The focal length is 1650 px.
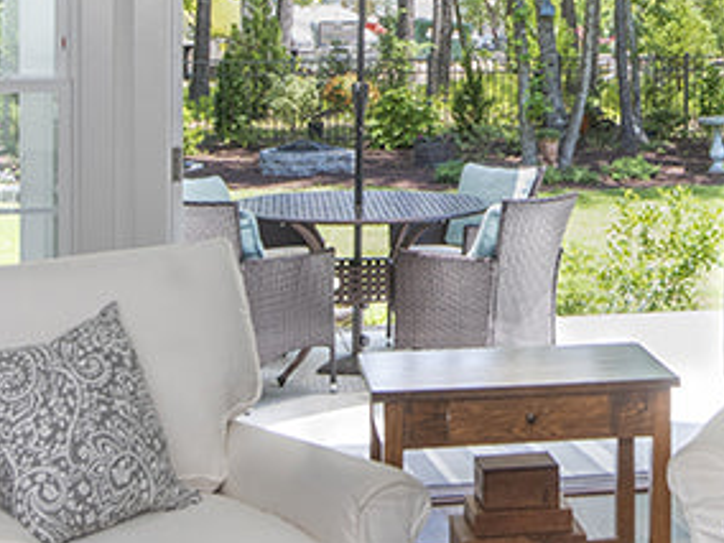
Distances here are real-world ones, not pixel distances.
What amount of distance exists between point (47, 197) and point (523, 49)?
19.5ft

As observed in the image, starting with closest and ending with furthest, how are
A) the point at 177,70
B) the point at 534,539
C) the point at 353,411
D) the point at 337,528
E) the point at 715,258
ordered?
the point at 337,528 < the point at 534,539 < the point at 177,70 < the point at 353,411 < the point at 715,258

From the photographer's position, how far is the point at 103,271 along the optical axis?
3467 mm

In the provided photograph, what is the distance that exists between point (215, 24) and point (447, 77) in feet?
4.90

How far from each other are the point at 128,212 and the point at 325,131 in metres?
5.58

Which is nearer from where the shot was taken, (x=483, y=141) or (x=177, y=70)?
(x=177, y=70)

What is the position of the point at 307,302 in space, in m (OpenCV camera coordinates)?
(-0.21, 0.12, 6.57)

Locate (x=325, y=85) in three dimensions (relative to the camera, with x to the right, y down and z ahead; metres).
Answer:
(-0.23, -1.17, 10.36)

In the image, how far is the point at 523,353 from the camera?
3806mm

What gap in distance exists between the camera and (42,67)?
16.2 feet

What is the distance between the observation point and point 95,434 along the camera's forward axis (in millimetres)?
3110

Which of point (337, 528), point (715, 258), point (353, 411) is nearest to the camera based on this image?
point (337, 528)

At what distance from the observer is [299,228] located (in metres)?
7.14

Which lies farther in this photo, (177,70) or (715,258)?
(715,258)

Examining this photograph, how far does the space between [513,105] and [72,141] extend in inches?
233

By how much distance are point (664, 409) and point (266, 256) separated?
350 centimetres

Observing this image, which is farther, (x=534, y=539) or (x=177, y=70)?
(x=177, y=70)

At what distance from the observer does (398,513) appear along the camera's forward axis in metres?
2.98

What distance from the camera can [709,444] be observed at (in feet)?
10.9

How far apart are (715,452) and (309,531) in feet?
2.71

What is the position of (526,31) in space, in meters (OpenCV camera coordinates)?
(1.05, -1.53, 10.44)

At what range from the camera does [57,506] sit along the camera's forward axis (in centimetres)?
303

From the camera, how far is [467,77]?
34.4ft
